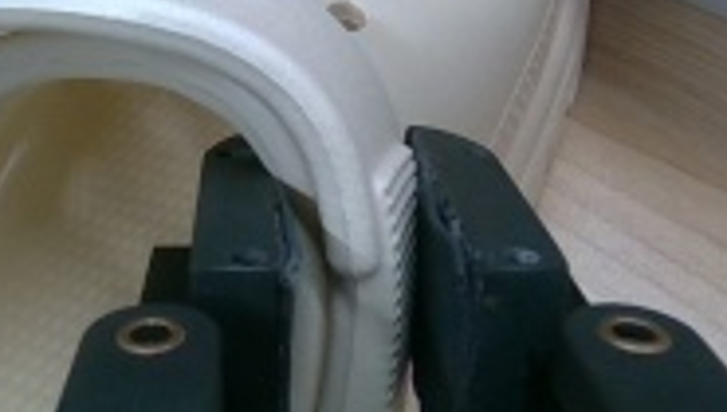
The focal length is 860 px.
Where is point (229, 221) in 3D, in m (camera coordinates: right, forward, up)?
(-0.013, 0.082, -0.001)

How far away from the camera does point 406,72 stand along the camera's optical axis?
4.62 inches

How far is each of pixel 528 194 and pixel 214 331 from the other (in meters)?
0.115

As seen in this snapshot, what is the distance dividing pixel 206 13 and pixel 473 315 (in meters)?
0.039

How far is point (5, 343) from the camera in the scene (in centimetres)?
15.8

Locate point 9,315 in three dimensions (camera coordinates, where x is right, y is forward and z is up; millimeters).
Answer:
(-67, 158, -21)

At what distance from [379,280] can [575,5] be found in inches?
4.48

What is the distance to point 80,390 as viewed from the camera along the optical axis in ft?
0.206

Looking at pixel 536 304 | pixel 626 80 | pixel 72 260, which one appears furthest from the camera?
pixel 626 80

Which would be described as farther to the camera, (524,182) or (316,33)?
(524,182)

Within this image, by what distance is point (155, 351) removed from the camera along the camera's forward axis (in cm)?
6.8

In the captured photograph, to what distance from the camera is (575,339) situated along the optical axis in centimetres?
7.3

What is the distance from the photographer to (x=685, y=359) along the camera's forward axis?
7.1 centimetres

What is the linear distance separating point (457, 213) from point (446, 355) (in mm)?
14

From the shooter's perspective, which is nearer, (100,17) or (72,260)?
(100,17)

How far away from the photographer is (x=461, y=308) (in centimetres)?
7.9

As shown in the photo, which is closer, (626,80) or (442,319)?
(442,319)

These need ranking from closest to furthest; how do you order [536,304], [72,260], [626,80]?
[536,304] → [72,260] → [626,80]

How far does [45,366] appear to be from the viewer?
16.3 centimetres

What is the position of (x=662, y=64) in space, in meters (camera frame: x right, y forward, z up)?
(0.066, 0.198, 0.032)

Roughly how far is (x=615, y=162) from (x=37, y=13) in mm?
136

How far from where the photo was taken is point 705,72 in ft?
0.642
